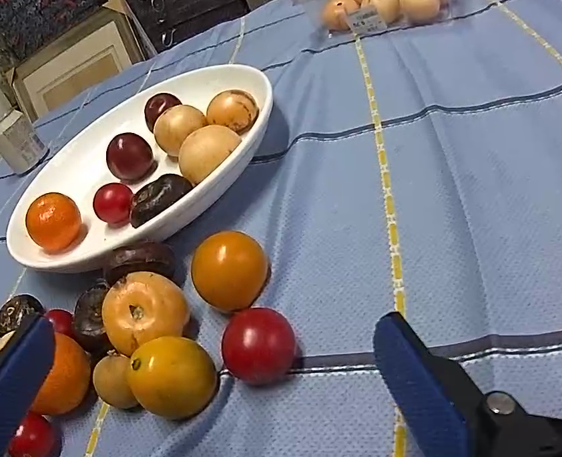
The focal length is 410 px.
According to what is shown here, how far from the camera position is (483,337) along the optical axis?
148 millimetres

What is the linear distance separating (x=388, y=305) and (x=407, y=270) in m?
0.020

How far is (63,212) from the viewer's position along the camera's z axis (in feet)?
0.913

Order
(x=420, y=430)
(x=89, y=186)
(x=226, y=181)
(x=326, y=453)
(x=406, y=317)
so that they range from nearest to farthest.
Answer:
(x=420, y=430) → (x=326, y=453) → (x=406, y=317) → (x=226, y=181) → (x=89, y=186)

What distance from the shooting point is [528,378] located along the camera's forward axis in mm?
128

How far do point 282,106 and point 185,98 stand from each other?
0.385 ft

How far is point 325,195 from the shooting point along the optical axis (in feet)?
0.793

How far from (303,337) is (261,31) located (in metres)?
0.463

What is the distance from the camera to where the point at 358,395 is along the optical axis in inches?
6.05

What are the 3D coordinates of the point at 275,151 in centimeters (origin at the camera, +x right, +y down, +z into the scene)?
(-0.4, -5.5, 29.6)

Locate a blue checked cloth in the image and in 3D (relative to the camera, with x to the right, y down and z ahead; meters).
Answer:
(520,200), at (0.123, -0.012, 0.182)

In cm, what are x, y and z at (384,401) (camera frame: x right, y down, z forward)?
(4.3, 6.7, 14.8)

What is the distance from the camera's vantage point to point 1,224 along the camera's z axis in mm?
415

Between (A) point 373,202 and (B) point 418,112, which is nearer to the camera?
(A) point 373,202

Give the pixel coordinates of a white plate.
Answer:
[253,100]

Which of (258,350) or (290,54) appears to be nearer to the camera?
(258,350)

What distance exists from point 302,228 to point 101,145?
0.276 meters

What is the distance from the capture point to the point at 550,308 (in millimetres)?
141

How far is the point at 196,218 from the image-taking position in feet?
0.891
